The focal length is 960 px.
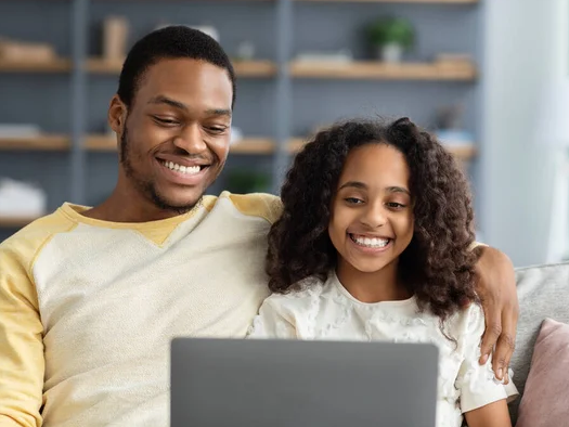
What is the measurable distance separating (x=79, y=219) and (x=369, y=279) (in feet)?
1.82

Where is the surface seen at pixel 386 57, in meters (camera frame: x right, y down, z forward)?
(0.55, -0.85, 5.22)

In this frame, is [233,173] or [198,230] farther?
[233,173]

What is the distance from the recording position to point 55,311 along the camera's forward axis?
5.51 ft

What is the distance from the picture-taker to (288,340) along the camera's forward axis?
1171mm

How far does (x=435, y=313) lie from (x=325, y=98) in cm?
379

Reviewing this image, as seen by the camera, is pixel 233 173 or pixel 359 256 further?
pixel 233 173

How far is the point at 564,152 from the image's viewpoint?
17.3 feet

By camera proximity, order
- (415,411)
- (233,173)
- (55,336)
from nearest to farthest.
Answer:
(415,411) → (55,336) → (233,173)

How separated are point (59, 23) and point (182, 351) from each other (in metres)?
4.49

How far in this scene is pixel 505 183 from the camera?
5603 mm

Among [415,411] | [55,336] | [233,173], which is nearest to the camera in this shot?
[415,411]

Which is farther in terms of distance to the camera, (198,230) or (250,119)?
(250,119)

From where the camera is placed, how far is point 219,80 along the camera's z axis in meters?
1.80

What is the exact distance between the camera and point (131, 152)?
5.98 ft

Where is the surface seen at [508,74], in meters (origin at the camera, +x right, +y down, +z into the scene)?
(1.30, -0.81, 5.57)

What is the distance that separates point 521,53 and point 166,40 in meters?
4.09

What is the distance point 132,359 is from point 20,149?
3.87 metres

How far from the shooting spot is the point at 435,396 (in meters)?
1.18

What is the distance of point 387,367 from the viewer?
117cm

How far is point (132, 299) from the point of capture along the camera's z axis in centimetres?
169

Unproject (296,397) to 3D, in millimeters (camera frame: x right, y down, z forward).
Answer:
(15, 225, 1175)

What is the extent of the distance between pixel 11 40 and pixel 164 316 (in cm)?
405
